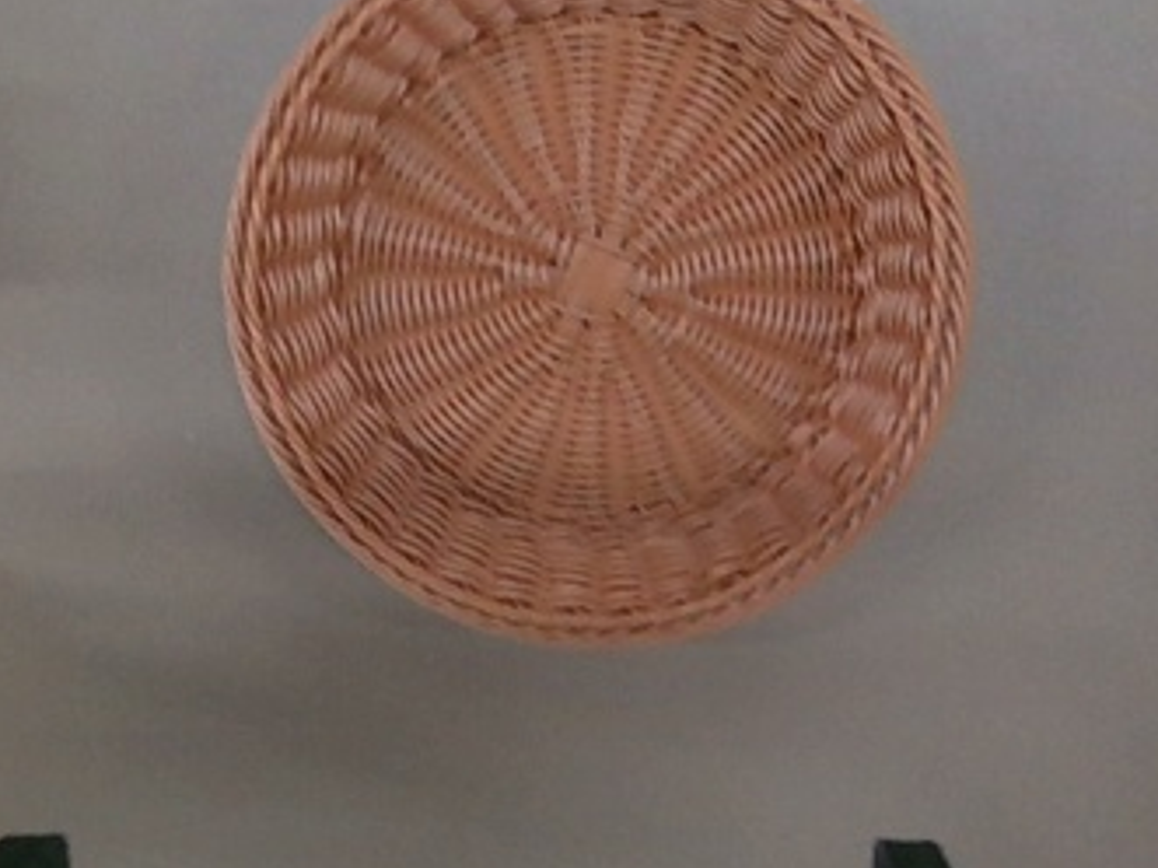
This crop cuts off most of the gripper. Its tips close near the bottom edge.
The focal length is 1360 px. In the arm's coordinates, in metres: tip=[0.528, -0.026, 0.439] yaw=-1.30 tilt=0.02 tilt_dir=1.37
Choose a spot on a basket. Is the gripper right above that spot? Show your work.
Basket: at (599, 246)
Where the gripper would land: (567, 391)
Offset right in the picture ≈ 0.014 m
Offset up in the picture ≈ 0.062 m
Picture right, in the arm's axes = (cos(yaw), sin(yaw)) = (cos(-1.30), sin(-1.30)) = (0.267, -0.964)
Picture up, in the arm's axes = (-sin(yaw), cos(yaw)) = (0.964, 0.267)
Move = offset right × picture right + offset up × picture up = 0.014 × (0.267, -0.964) + 0.062 × (0.964, 0.267) = (0.064, 0.003) m
New position = tip + move = (0.528, -0.026) + (0.064, 0.003) = (0.592, -0.023) m
Distance to move = √(0.064² + 0.003²) = 0.064 m
Lined up (within 0.02 m)? 0.064 ≥ 0.02, so no
